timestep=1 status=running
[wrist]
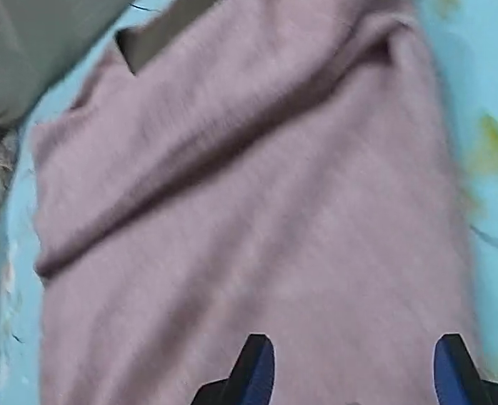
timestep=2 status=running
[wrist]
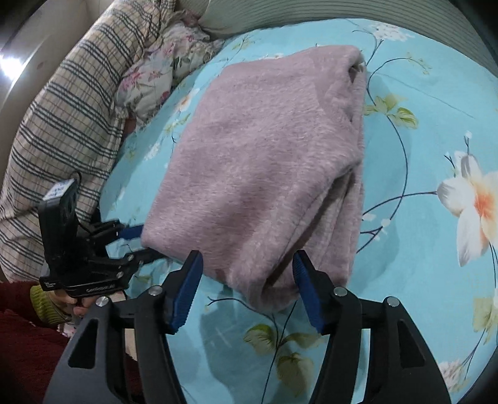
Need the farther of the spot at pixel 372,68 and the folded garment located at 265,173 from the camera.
The spot at pixel 372,68

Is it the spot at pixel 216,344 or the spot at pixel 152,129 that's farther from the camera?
The spot at pixel 152,129

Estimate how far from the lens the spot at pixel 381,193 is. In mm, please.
About 124 mm

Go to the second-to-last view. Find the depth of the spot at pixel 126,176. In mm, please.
About 327 mm

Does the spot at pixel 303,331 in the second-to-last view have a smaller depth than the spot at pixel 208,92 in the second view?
Yes

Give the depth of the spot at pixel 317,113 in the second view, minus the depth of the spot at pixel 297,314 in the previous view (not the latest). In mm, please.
-58 mm

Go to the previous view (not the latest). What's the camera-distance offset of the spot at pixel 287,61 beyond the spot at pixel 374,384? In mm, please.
About 86 mm

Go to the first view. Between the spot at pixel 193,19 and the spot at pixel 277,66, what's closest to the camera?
The spot at pixel 277,66

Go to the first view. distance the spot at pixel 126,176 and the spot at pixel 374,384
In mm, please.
About 245 mm

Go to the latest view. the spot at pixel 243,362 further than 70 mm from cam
Yes

